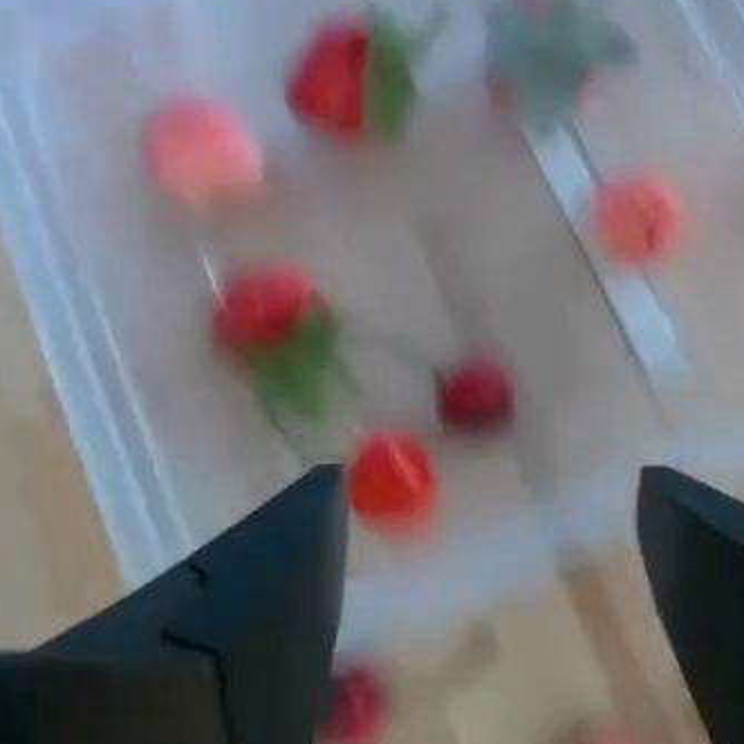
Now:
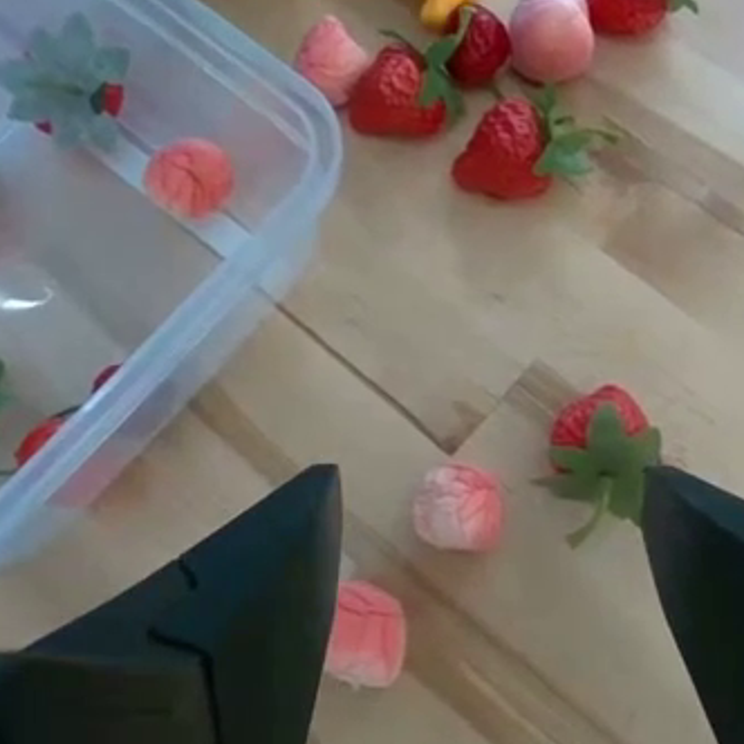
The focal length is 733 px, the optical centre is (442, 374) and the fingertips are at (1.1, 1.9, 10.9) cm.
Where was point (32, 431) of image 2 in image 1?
[369, 436]
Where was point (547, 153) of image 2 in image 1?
out of view
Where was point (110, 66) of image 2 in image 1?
[609, 54]
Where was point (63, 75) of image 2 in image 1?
[564, 49]
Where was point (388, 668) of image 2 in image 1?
out of view
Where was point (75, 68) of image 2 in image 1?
[575, 44]
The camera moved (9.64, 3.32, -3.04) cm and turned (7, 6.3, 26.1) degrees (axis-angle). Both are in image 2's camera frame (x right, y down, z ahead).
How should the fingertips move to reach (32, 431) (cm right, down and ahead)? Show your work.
In image 1: (369, 436)
Lens distortion: small
Without the rotation = (369, 436) rotated by (-7, -6.3, -26.1) degrees = (344, 572)
Parallax in x = 344 - 32 = 312 px
Pixels from centre = 344 - 442 = -98 px
Depth = (focal length × move right - pixels from centre × move ahead) / parallax = (733 × 9.64 - (-98) × (-3.04)) / 312 = (7066.12 - 297.92) / 312 = 6768.2 / 312 = 21.7 cm
Right of the camera ≈ -12.3 cm
Down from the camera ≈ 1.7 cm
From the fingertips = (right, down, depth) - fingertips = (-12.3, 1.7, 21.7) - (1.1, 1.9, 10.9) = (-13.4, -0.2, 10.8) cm
If I closed now, would that point be between the fingertips? no
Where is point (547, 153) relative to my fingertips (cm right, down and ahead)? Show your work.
In image 1: out of view, so can't triangulate
Depth ≈ 23.3 cm
Right of the camera = (x - centre x) × depth / focal length = (547 - 442) × 23.3 / 733 = 3.3 cm
Down from the camera = (y - centre y) × depth / focal length = (153 - 374) × 23.3 / 733 = -7.0 cm
From the fingertips = (right, down, depth) - fingertips = (3.3, -7.0, 23.3) - (1.1, 1.9, 10.9) = (2.2, -8.9, 12.4) cm
If I closed now, would that point be between the fingertips? no
